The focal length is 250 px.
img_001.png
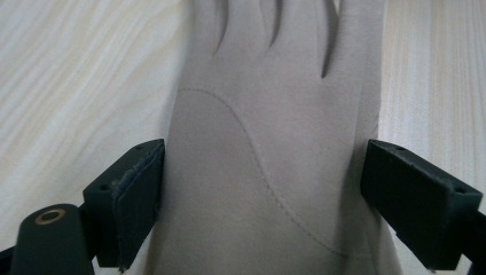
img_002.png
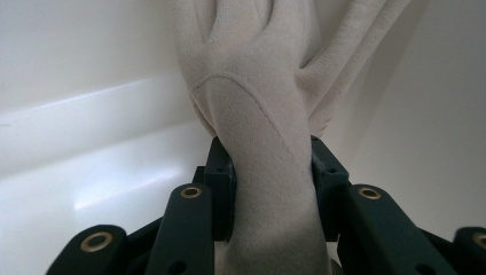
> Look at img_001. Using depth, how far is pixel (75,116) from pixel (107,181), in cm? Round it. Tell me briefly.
About 7 cm, straight-line.
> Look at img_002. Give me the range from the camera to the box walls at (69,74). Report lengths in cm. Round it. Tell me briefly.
17 cm.
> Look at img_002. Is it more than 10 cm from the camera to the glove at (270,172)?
no
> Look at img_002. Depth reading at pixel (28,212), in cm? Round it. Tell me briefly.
Looks like 15 cm.
